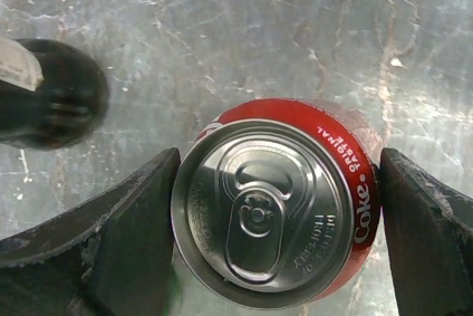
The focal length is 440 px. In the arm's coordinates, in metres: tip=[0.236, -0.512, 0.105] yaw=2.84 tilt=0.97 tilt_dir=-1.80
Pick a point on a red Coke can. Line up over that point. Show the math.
Red Coke can: pixel (279, 214)
Going straight down, the gripper lands at: (281, 158)
Offset right in the image ≈ 0.003 m
Offset up in the image ≈ -0.014 m
Image right, in the arm's axes = (cos(yaw), sin(yaw)) = (cos(2.84), sin(2.84)) = (-0.955, 0.297)
Image up, in the arm's axes = (-sin(yaw), cos(yaw)) = (-0.297, -0.955)
Move = offset right · image right + offset up · image up = 0.003 · (-0.955, 0.297) + (-0.014) · (-0.297, -0.955) = (0.001, 0.014) m
New position = tip + move = (0.236, -0.512) + (0.001, 0.014) = (0.237, -0.498) m
Length of the move = √(0.001² + 0.014²) = 0.014 m
Already lined up (within 0.02 m)? 0.014 < 0.02, so yes
